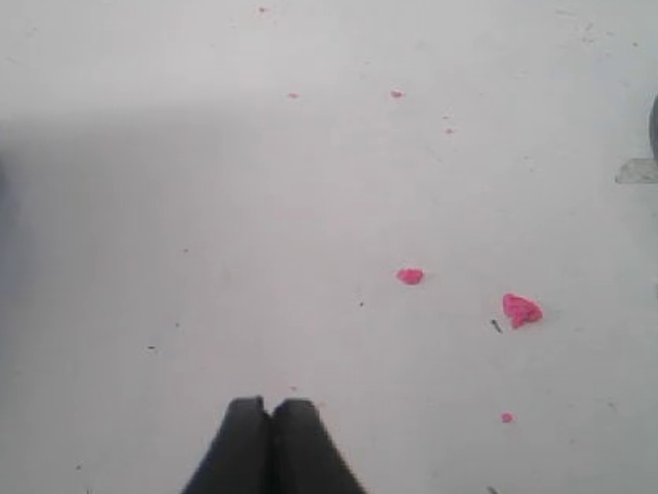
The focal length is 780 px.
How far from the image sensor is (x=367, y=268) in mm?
352

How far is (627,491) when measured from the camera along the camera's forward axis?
26.6cm

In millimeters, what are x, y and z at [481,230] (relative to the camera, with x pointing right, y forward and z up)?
(70, 368, 8)

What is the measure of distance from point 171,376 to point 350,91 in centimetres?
23.1

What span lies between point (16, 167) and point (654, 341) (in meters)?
0.34

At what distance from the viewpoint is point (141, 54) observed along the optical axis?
1.751 feet

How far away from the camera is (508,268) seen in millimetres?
348

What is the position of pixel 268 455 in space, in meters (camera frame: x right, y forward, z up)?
(-0.008, 0.096, -0.026)

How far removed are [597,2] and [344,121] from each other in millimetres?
210

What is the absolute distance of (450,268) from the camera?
13.78 inches

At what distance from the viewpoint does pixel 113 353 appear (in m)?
0.32

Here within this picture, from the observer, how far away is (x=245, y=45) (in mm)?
532

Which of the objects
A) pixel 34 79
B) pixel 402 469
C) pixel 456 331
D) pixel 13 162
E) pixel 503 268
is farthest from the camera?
pixel 34 79

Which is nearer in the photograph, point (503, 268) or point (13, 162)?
point (503, 268)

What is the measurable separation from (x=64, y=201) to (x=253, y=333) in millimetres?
148

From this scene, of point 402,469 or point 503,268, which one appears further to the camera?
point 503,268

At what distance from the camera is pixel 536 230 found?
36.6 centimetres

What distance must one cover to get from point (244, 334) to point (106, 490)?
84mm

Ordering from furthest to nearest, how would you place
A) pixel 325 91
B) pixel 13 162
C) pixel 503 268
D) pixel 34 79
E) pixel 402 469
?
pixel 34 79
pixel 325 91
pixel 13 162
pixel 503 268
pixel 402 469

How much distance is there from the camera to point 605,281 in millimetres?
340

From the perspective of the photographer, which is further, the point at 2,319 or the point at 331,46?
the point at 331,46

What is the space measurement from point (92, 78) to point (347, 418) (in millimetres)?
326

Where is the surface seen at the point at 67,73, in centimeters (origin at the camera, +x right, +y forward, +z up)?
(-17.8, 52.0, 11.8)
